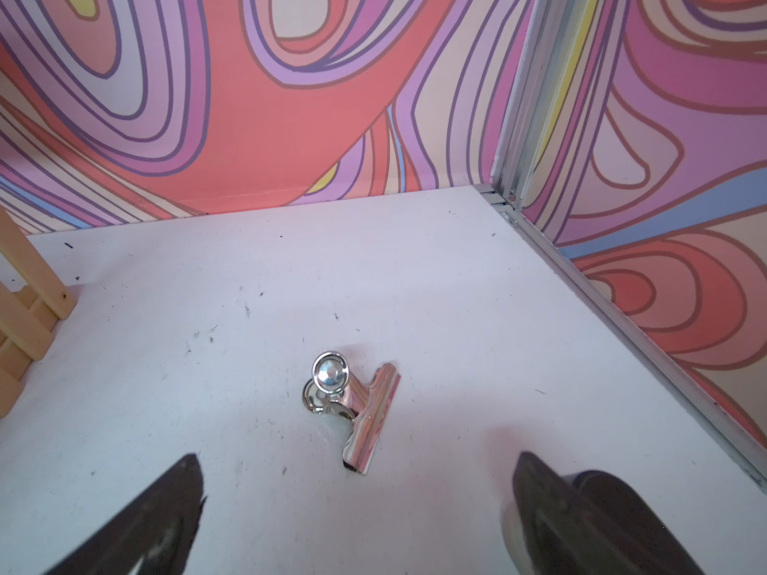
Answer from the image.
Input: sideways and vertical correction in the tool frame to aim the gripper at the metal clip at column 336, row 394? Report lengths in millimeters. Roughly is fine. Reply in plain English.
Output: Aligning the claw with the metal clip at column 336, row 394 in gripper coordinates takes 17 mm to the left and 53 mm down.
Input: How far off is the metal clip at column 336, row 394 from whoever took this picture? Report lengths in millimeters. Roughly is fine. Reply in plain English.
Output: Roughly 194 mm from the viewpoint.
